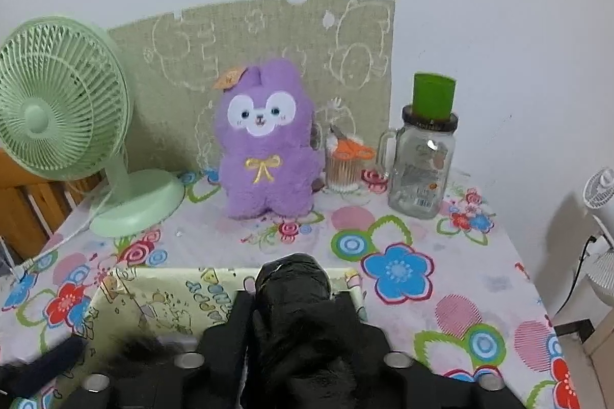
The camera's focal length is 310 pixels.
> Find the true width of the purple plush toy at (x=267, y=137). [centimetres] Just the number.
12.7
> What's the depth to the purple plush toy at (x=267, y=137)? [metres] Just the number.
0.387
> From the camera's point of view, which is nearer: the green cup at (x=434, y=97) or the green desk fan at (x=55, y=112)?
green desk fan
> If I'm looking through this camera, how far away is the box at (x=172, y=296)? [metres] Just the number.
0.230
